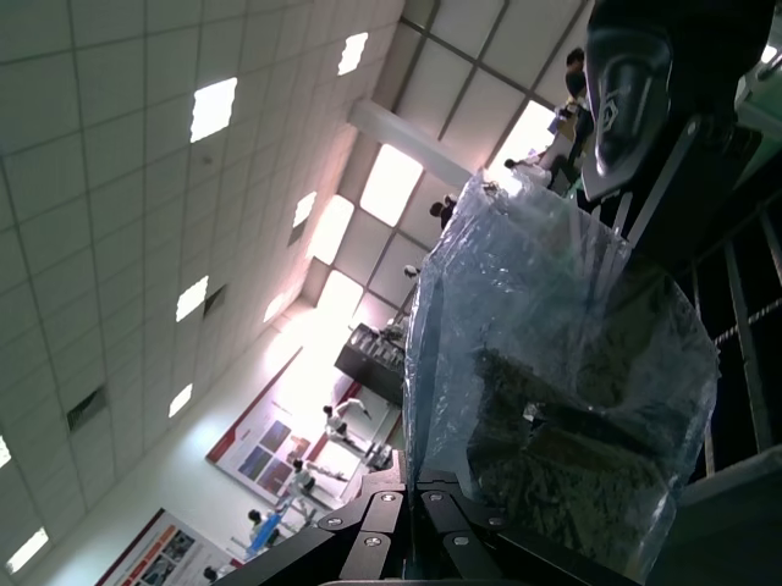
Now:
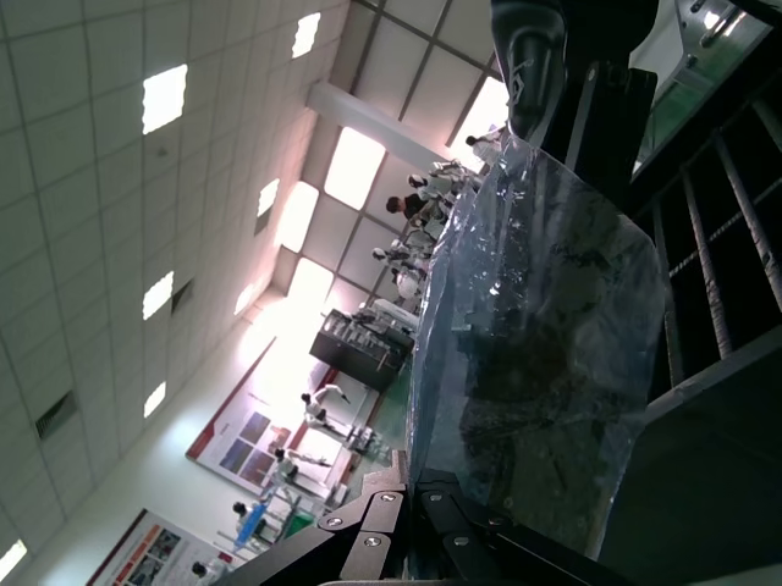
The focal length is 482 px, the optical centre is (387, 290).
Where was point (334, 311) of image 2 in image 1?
[361, 326]
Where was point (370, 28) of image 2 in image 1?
[416, 49]
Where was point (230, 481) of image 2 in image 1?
[247, 488]
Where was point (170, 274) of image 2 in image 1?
[205, 278]
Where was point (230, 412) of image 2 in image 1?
[252, 418]
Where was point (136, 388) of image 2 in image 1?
[163, 388]
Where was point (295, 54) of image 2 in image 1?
[340, 71]
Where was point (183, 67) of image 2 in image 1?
[233, 80]
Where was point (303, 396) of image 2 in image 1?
[325, 408]
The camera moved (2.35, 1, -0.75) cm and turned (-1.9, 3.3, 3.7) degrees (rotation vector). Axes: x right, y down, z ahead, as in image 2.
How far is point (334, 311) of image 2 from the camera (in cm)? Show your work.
Same point in image 1: (361, 326)
Lens distortion: small
With the camera's turn undone = (361, 326) rotated by (1.9, -3.3, -3.7) degrees = (335, 313)
Shift in y = 313 - 311 = 2 px, too small to triangulate
Depth ≈ 852.6 cm
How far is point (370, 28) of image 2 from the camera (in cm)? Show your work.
Same point in image 1: (416, 49)
Lens distortion: small
With the camera's turn undone = (416, 49) rotated by (1.9, -3.3, -3.7) degrees = (372, 28)
Shift in x = 372 - 370 = 2 px, too small to triangulate
Depth ≈ 746.7 cm
